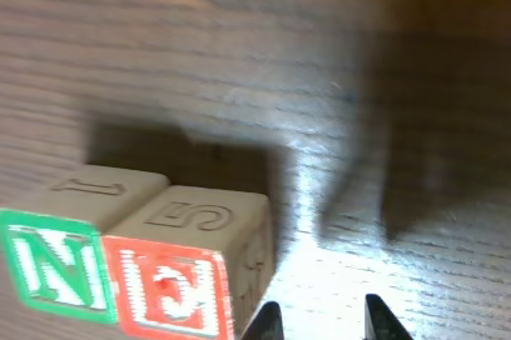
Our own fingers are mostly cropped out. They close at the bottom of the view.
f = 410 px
Sideways and up-down adjustment to point the claw at the cube at pixel (53, 224)? In the wrist camera view, aligning the jaws with the cube at pixel (53, 224) takes a move of 6.0 centimeters to the left and 2.4 centimeters up.
How far does the hand have to reach forward to get level with the cube at pixel (53, 224)? Only counting the approach direction, the cube at pixel (53, 224) is forward of the fingertip plane by 0.9 centimeters.
